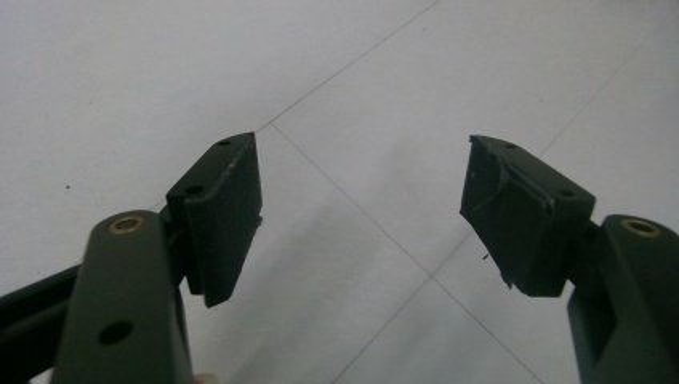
From the look of it, the spot at <349, 23> is seven inches from the camera.
From the look of it, the spot at <233, 119> is six inches from the camera.
From the look of it, the spot at <340, 260> is five inches from the camera.
From the look of it, the spot at <542, 98> is six inches from the camera.
From the look of it, the spot at <297, 322> is five inches from the camera.
